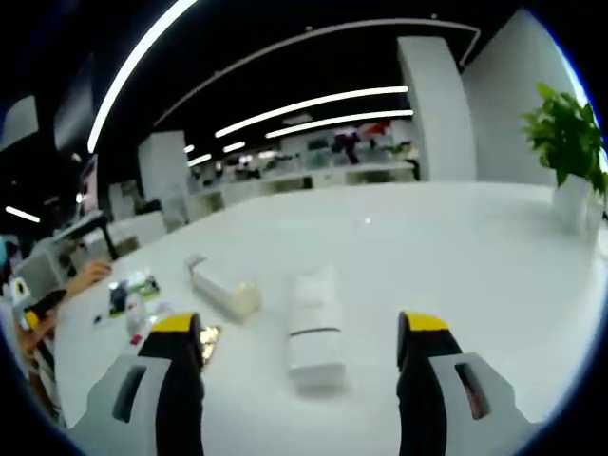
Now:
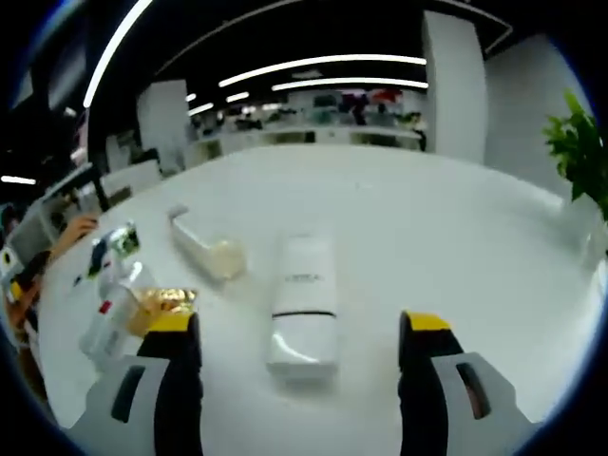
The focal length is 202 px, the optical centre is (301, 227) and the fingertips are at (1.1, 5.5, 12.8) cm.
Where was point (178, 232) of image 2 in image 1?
[198, 278]
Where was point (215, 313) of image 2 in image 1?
[238, 342]
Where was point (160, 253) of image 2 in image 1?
[182, 297]
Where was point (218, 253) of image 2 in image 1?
[238, 293]
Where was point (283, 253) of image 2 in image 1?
[294, 288]
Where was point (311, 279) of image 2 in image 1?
[318, 306]
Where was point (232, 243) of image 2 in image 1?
[250, 284]
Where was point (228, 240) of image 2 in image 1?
[246, 282]
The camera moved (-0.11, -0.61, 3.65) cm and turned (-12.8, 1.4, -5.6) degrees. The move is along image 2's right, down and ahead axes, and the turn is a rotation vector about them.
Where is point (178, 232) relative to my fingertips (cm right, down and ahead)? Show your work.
Same point in image 1: (198, 278)
Lens distortion: too large to triangulate
Depth: about 21.5 cm
Right of the camera: about -15.1 cm
Down from the camera: about 0.6 cm
From the fingertips = (right, down, depth) - fingertips = (-15.1, 0.6, 21.5) - (1.1, 5.5, 12.8) = (-16.2, -4.9, 8.7) cm
Would closing now pinch that exact spot? no
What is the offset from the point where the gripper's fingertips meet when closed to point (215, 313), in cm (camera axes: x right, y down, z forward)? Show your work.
Same point in image 1: (238, 342)
Lens distortion: too large to triangulate
Depth: about 14.9 cm
Right of the camera: about -7.3 cm
Down from the camera: about 7.2 cm
From the fingertips = (right, down, depth) - fingertips = (-7.3, 7.2, 14.9) - (1.1, 5.5, 12.8) = (-8.4, 1.7, 2.1) cm
Would closing now pinch that exact spot? no
